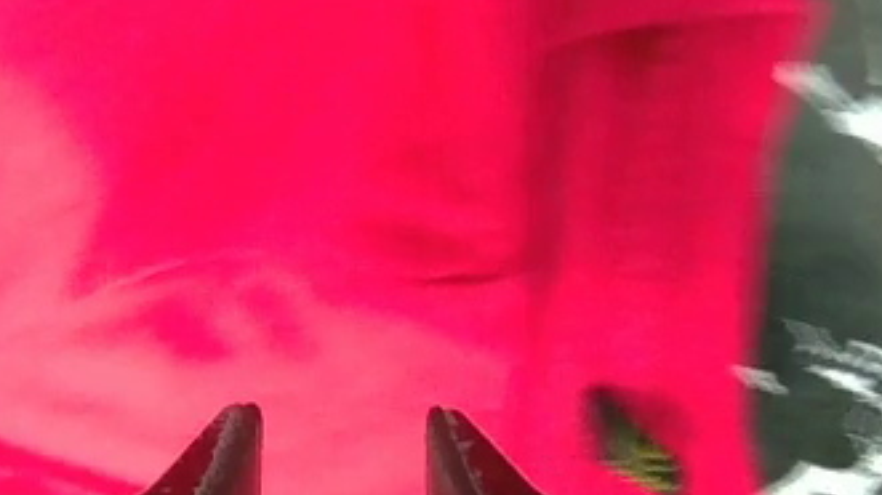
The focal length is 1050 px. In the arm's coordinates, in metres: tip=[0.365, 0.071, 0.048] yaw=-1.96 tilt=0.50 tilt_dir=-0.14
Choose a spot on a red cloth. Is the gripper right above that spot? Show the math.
Red cloth: pixel (379, 118)
Where the gripper would land: (365, 343)
Offset right in the image ~ 0.002 m
Offset up in the image ~ 0.039 m
Image right, in the arm's axes = (cos(yaw), sin(yaw)) = (cos(-1.96), sin(-1.96)) = (-0.379, -0.925)
Image up, in the arm's axes = (-sin(yaw), cos(yaw)) = (0.925, -0.379)
Move = offset right * image right + offset up * image up = 0.002 * (-0.379, -0.925) + 0.039 * (0.925, -0.379) = (0.035, -0.017) m
Target = tip + move = (0.365, 0.071) + (0.035, -0.017) = (0.400, 0.054) m
Distance to move = sqrt(0.035**2 + (-0.017)**2) = 0.039 m
Lined up (within 0.02 m)? 0.039 >= 0.02, so no
